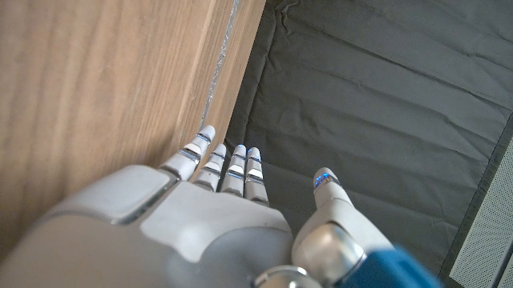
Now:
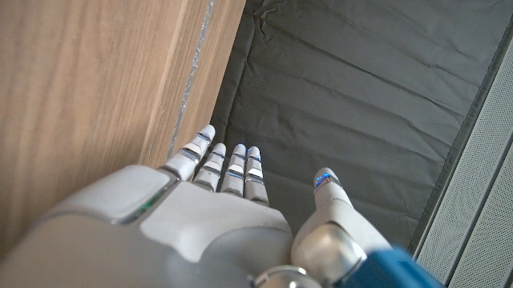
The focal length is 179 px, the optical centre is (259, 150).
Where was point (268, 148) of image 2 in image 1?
[290, 146]
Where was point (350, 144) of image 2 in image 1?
[379, 141]
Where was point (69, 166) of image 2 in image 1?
[105, 142]
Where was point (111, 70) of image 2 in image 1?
[150, 37]
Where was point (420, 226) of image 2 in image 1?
[460, 233]
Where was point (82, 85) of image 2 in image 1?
[123, 47]
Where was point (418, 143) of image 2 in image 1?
[457, 140]
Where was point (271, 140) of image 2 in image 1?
[293, 137]
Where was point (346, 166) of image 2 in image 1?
[374, 165]
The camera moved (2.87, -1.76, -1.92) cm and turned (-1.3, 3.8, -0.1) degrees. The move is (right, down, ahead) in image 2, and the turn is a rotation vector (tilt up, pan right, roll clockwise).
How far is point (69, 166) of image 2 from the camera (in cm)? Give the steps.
Same point in image 1: (105, 142)
Lens distortion: small
Without the rotation = (105, 142) rotated by (1.3, -3.8, 0.1) degrees = (83, 137)
Shift in y = 137 - 166 = -29 px
Pixels from centre = 137 - 150 = -13 px
Depth = (focal length * move down - pixels from centre * move ahead) / shift = (179 * (-1.76) - (-13) * (-1.92)) / (-29) = (-315.04 - 24.96) / (-29) = -340 / (-29) = 11.7 cm
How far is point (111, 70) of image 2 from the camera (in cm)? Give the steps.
Same point in image 1: (150, 37)
Lens distortion: small, but non-square pixels can throw off triangulation
Depth by eye ≈ 13.1 cm
